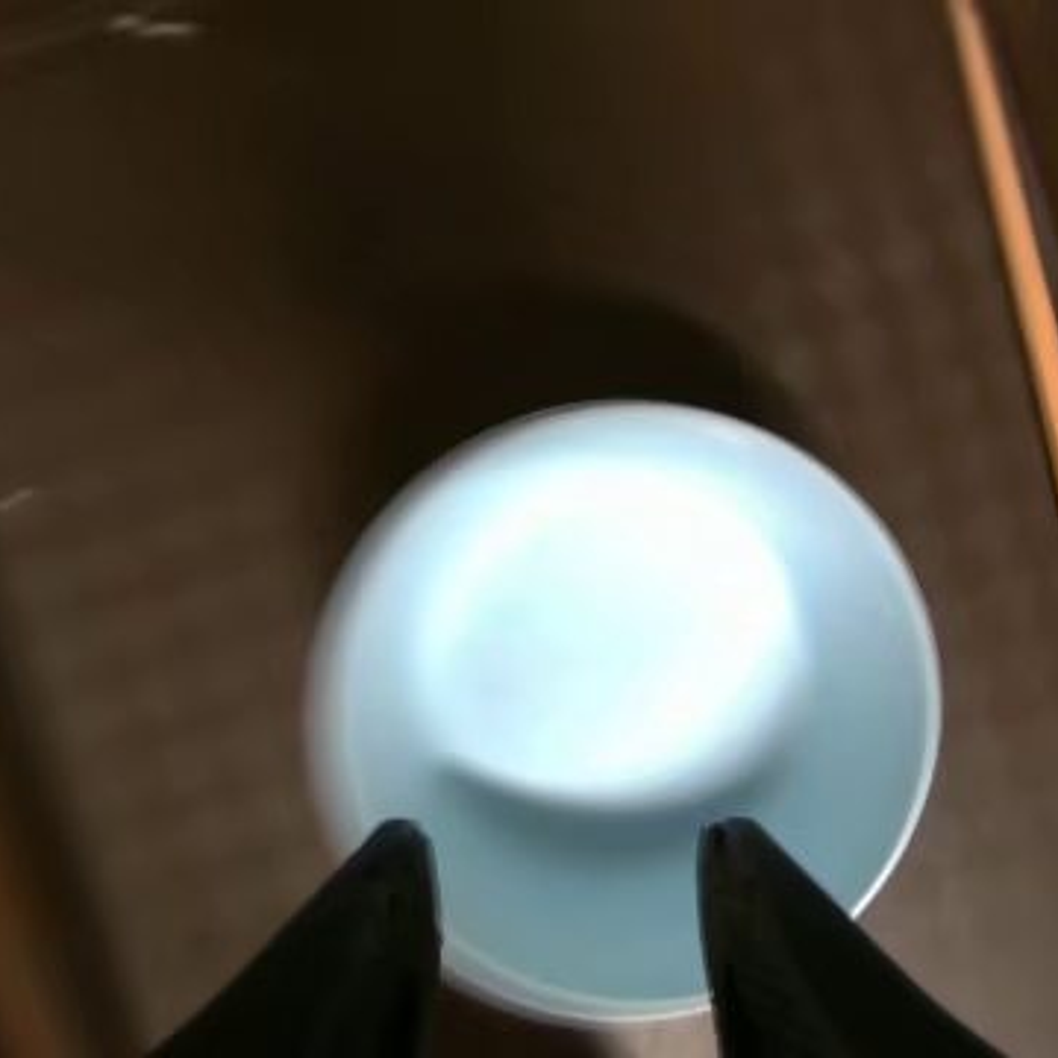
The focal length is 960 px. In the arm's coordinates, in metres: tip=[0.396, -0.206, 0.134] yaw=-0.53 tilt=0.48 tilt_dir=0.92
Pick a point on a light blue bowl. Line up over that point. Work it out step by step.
Light blue bowl: pixel (621, 692)
Where the gripper would land: (516, 684)
Error right in the picture ≈ 0.025 m
Error up in the picture ≈ -0.001 m
Picture right, in the arm's axes = (cos(yaw), sin(yaw)) = (cos(-0.53), sin(-0.53)) = (0.863, -0.506)
Picture up, in the arm's axes = (-sin(yaw), cos(yaw)) = (0.506, 0.863)
Move = error right × picture right + error up × picture up = 0.025 × (0.863, -0.506) + (-0.001) × (0.506, 0.863) = (0.021, -0.014) m
Goal = tip + move = (0.396, -0.206) + (0.021, -0.014) = (0.417, -0.220) m
Length of the move = √(0.021² + (-0.014)²) = 0.025 m
Already lined up (within 0.02 m)? 0.025 ≥ 0.02, so no
